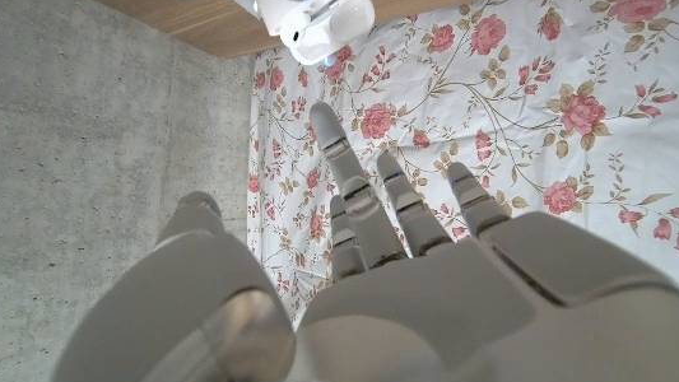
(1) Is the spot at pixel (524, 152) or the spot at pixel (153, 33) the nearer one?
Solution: the spot at pixel (524, 152)
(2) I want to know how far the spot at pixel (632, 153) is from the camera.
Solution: about 404mm
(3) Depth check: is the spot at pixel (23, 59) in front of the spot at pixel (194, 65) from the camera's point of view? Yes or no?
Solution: yes
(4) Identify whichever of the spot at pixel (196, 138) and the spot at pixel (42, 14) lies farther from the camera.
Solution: the spot at pixel (196, 138)
